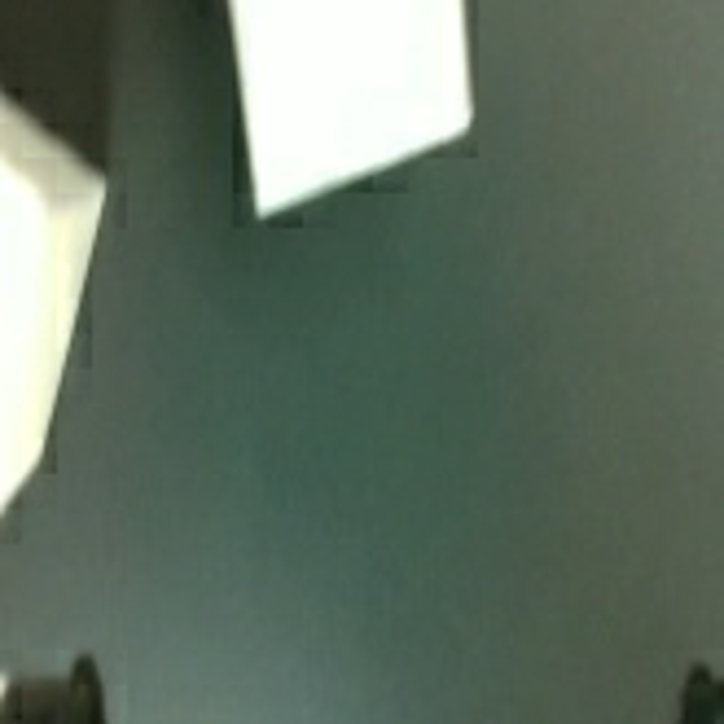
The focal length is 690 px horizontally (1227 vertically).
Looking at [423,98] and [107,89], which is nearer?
[423,98]

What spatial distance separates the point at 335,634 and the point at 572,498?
0.160 feet

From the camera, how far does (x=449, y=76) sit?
0.10 metres

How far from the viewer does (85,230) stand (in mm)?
116

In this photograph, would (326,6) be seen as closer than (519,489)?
Yes

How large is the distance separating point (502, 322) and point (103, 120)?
0.08 meters

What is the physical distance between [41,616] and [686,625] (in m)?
0.13

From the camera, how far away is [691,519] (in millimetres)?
139

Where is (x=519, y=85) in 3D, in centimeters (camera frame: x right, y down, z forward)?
(2.9, -2.8, 12.7)

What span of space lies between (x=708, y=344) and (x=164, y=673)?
0.11 metres

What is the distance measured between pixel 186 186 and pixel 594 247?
0.249 ft

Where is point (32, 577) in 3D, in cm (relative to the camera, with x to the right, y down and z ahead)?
(-6.2, 2.3, 13.0)

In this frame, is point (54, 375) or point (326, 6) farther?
point (54, 375)

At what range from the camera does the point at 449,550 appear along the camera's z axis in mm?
136

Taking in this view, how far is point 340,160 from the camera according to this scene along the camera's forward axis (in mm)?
99

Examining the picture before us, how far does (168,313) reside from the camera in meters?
0.13

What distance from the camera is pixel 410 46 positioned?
0.10m

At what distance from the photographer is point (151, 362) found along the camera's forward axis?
12.7 centimetres

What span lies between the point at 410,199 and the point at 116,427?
0.06 metres

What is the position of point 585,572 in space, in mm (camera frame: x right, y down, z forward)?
(44, 23, 139)

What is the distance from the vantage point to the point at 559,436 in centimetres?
13.5
